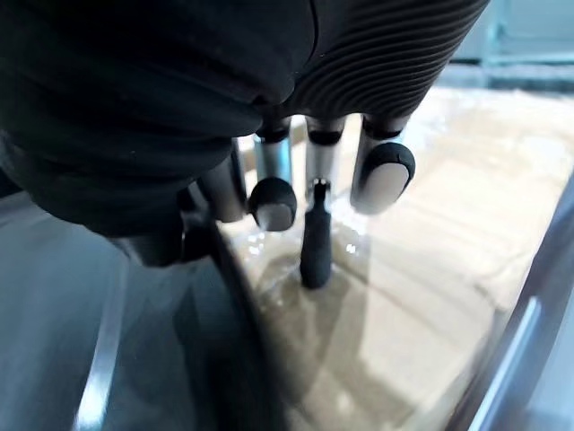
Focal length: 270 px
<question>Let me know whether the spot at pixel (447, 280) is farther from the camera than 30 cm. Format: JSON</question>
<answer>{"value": false}</answer>
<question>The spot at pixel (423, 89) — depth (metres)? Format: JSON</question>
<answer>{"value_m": 0.075}</answer>
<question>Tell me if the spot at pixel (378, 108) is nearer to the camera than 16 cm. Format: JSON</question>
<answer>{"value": true}</answer>
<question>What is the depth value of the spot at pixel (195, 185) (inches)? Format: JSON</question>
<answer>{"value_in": 4.0}</answer>
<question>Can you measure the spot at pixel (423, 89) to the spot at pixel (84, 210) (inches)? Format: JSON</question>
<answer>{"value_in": 3.6}</answer>
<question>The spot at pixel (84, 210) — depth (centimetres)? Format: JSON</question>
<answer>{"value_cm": 6.0}</answer>
